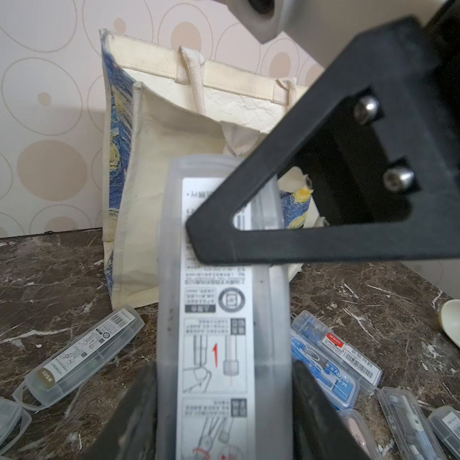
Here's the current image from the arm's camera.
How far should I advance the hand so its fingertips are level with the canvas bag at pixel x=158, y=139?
Around 0.166 meters.
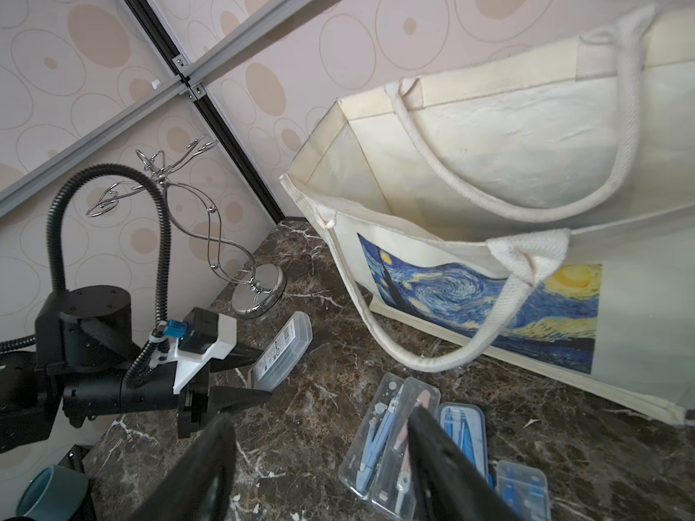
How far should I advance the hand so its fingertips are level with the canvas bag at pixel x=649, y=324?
Around 0.101 meters.
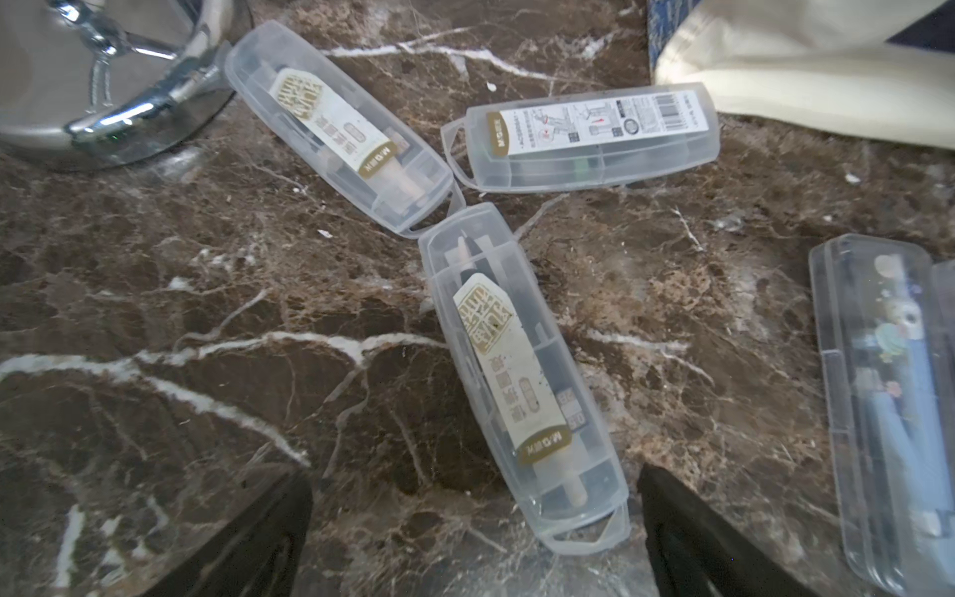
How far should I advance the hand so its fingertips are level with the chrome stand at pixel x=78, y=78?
Around 0.125 meters.
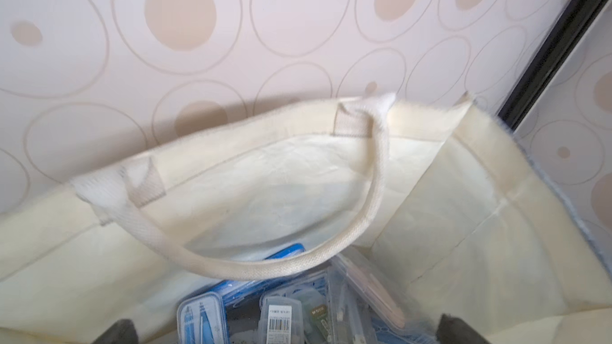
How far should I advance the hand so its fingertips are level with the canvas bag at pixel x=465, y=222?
Around 0.144 meters.
